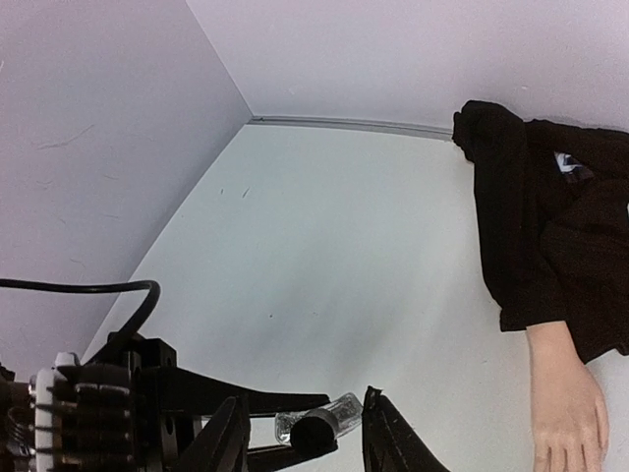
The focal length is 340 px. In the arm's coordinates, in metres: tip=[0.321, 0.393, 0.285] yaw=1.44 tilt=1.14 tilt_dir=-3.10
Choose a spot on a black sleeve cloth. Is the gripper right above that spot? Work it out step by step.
Black sleeve cloth: at (553, 231)
Going straight down, the gripper lands at: (358, 422)
Offset right in the picture: about 0.207 m
Offset up in the picture: about 0.174 m
Picture right, in the arm's axes = (cos(yaw), sin(yaw)) = (cos(1.44), sin(1.44)) = (0.130, 0.991)
Picture up, in the arm's axes = (-sin(yaw), cos(yaw)) = (-0.991, 0.130)
Move = offset right * picture right + offset up * picture up = 0.207 * (0.130, 0.991) + 0.174 * (-0.991, 0.130) = (-0.146, 0.228) m
Target = tip + move = (0.321, 0.393) + (-0.146, 0.228) = (0.175, 0.621) m
Length of the move = sqrt((-0.146)^2 + 0.228^2) = 0.271 m
Lined up (within 0.02 m)? 0.271 >= 0.02, so no
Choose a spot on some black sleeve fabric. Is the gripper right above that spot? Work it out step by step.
Black sleeve fabric: at (521, 280)
Going straight down, the gripper lands at: (358, 422)
Offset right in the picture: about 0.151 m
Offset up in the picture: about 0.134 m
Picture right, in the arm's axes = (cos(yaw), sin(yaw)) = (cos(1.44), sin(1.44)) = (0.130, 0.991)
Picture up, in the arm's axes = (-sin(yaw), cos(yaw)) = (-0.991, 0.130)
Move = offset right * picture right + offset up * picture up = 0.151 * (0.130, 0.991) + 0.134 * (-0.991, 0.130) = (-0.113, 0.167) m
Target = tip + move = (0.321, 0.393) + (-0.113, 0.167) = (0.208, 0.560) m
Length of the move = sqrt((-0.113)^2 + 0.167^2) = 0.202 m
Lined up (within 0.02 m)? 0.202 >= 0.02, so no
